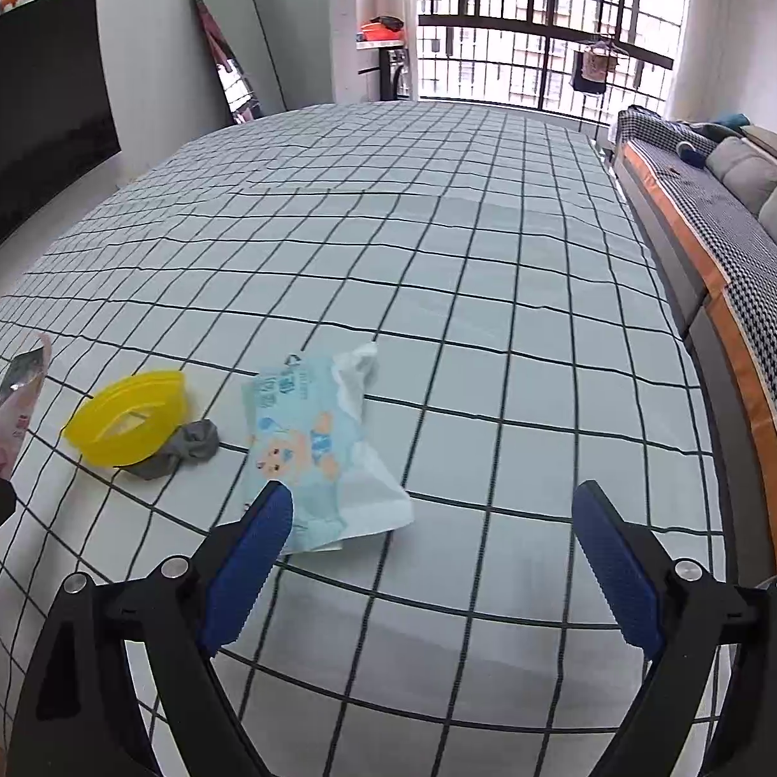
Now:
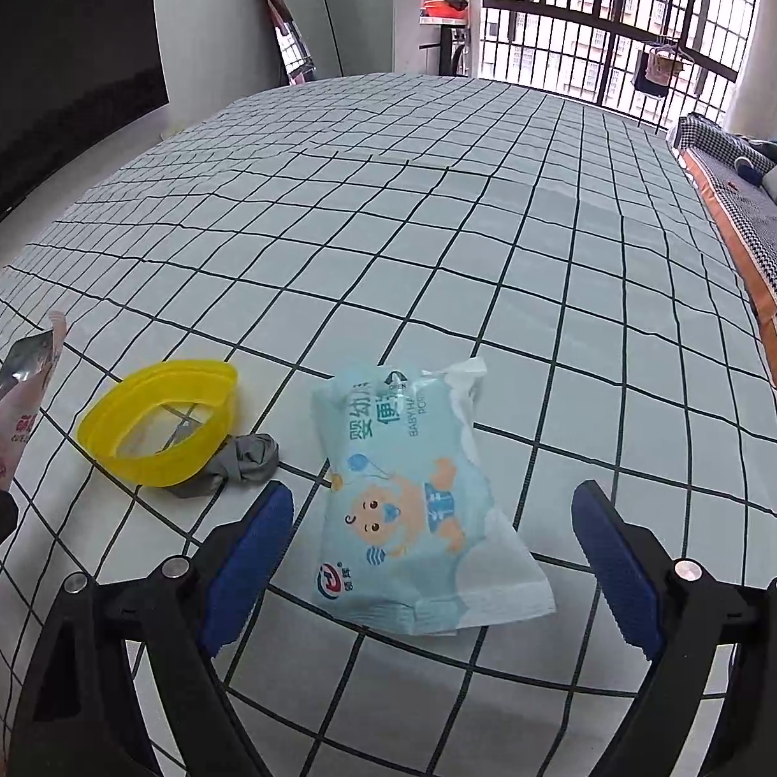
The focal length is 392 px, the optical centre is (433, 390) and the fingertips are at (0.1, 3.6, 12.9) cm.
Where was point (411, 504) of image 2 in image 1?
[300, 447]
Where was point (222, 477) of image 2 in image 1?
[176, 457]
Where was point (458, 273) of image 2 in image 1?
[364, 280]
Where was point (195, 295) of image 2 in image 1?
[153, 324]
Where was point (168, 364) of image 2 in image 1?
[132, 379]
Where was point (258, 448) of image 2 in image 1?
[201, 429]
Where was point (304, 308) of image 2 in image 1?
[239, 324]
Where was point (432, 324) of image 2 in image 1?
[339, 323]
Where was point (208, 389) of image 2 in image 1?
[163, 393]
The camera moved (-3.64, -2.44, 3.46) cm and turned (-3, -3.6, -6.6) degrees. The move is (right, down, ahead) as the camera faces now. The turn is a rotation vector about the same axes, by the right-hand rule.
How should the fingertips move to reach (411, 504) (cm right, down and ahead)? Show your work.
Match in image 1: (300, 447)
Lens distortion: small
Without the rotation = (300, 447) rotated by (3, 3.6, 6.6) degrees = (323, 411)
Shift in y = 411 − 504 = -93 px
Pixels from centre = 411 − 390 = 21 px
Depth = (focal length × move down − pixels from centre × move ahead) / shift = (392 × (-2.44) − 21 × 3.46) / (-93) = (-956.48 − 72.66) / (-93) = -1029.14 / (-93) = 11.1 cm
Right of the camera = (x − centre x) × depth / focal length = (411 − 433) × 11.1 / 392 = -0.6 cm
Down from the camera = (y − centre y) × depth / focal length = (504 − 390) × 11.1 / 392 = 3.2 cm
Offset = (right, down, depth) − fingertips = (-0.6, 3.2, 11.1) − (0.1, 3.6, 12.9) = (-0.7, -0.4, -1.8) cm
Between the fingers? yes
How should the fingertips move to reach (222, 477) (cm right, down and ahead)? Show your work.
Match in image 1: (176, 457)
Lens distortion: significant, but it mostly cancels in the depth
Without the rotation = (176, 457) rotated by (3, 3.6, 6.6) degrees = (207, 407)
Shift in y = 407 − 477 = -70 px
Pixels from centre = 407 − 390 = 17 px
Depth = (focal length × move down − pixels from centre × move ahead) / shift = (392 × (-2.44) − 17 × 3.46) / (-70) = (-956.48 − 58.82) / (-70) = -1015.3 / (-70) = 14.5 cm
Right of the camera ≈ -8.9 cm
Down from the camera ≈ 3.7 cm
Offset = (right, down, depth) − fingertips = (-8.9, 3.7, 14.5) − (0.1, 3.6, 12.9) = (-9.0, 0.1, 1.6) cm
Between the fingers? no
